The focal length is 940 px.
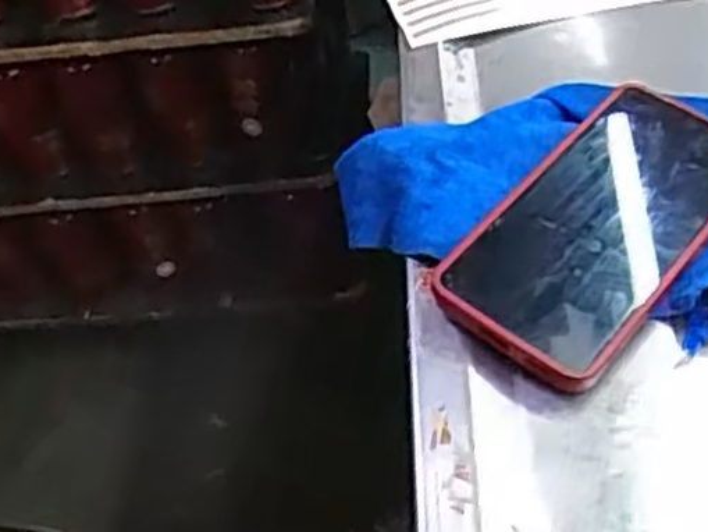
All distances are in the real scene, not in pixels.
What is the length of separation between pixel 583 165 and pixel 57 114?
820mm

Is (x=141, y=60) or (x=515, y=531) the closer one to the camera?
(x=515, y=531)

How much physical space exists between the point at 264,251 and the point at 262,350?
156 millimetres

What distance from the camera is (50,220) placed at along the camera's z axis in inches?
46.88

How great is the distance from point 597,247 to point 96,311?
0.976 metres

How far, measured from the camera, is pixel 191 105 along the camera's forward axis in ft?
3.596

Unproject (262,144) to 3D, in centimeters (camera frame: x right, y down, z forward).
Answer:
(-10.8, -14.4, 112.0)

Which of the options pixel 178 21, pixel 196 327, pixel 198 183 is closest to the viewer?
pixel 178 21

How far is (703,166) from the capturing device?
438mm

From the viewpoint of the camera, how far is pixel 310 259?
1.206 m

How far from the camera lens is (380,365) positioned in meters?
1.256

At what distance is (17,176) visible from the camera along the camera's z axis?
45.95 inches

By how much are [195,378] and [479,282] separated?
0.967 metres

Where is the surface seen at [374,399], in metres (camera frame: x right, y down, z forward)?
(0.028, 0.180, 1.281)

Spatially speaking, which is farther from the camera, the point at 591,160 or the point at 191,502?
the point at 191,502

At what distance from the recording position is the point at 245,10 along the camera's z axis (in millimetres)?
986

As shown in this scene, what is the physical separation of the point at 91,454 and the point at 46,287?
0.747 ft

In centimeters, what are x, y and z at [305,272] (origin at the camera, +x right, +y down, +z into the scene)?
(-6.2, 0.8, 121.5)

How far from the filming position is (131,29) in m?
1.010

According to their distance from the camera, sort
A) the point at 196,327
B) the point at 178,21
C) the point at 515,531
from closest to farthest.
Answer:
the point at 515,531 → the point at 178,21 → the point at 196,327

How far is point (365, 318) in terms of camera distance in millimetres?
1228

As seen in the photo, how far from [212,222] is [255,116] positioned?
164 millimetres

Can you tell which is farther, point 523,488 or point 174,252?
point 174,252
